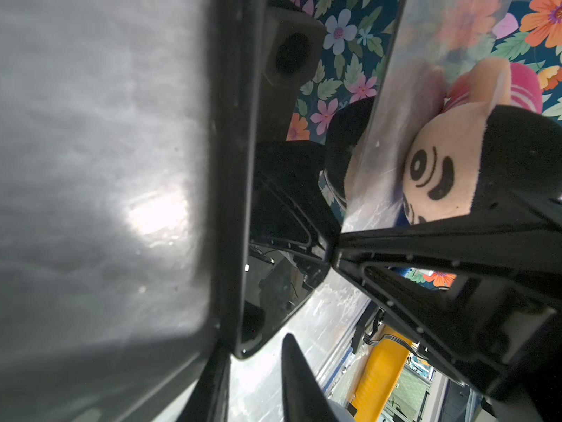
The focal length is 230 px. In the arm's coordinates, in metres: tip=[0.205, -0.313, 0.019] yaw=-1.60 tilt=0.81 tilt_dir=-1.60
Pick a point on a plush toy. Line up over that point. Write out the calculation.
Plush toy: pixel (445, 164)
Where the gripper would land: (237, 331)
Error right in the picture ≈ 0.169 m
Error up in the picture ≈ 0.042 m
Picture right, in the arm's axes = (cos(yaw), sin(yaw)) = (cos(-1.60), sin(-1.60)) = (-0.029, -1.000)
Picture up, in the arm's axes = (-sin(yaw), cos(yaw)) = (1.000, -0.029)
Move = error right × picture right + error up × picture up = 0.169 × (-0.029, -1.000) + 0.042 × (1.000, -0.029) = (0.037, -0.170) m
Target = tip + move = (0.205, -0.313) + (0.037, -0.170) = (0.242, -0.483) m
Distance to move = √(0.037² + (-0.170)²) = 0.174 m
Lined up before the move (within 0.02 m)? 0.174 ≥ 0.02, so no
